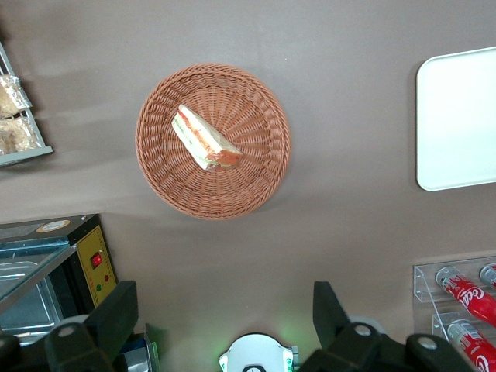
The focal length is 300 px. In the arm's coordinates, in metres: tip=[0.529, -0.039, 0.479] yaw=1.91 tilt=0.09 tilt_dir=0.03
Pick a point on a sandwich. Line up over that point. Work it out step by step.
Sandwich: at (206, 139)
Spot straight below the gripper: (249, 158)
Gap right in the picture ~ -0.069 m
Gap up in the picture ~ 0.047 m
Picture right, in the arm's axes = (cos(yaw), sin(yaw)) = (cos(1.91), sin(1.91)) = (-0.333, 0.943)
Picture up, in the arm's axes = (-sin(yaw), cos(yaw)) = (-0.943, -0.333)
Move = gap right * picture right + gap up * picture up = -0.069 * (-0.333, 0.943) + 0.047 * (-0.943, -0.333) = (-0.021, -0.081) m
Goal = tip + move = (0.529, -0.039) + (-0.021, -0.081) = (0.508, -0.120) m
Distance to move = sqrt((-0.021)**2 + (-0.081)**2) = 0.084 m
Lined up to begin with (within 0.02 m)? 0.084 >= 0.02, so no
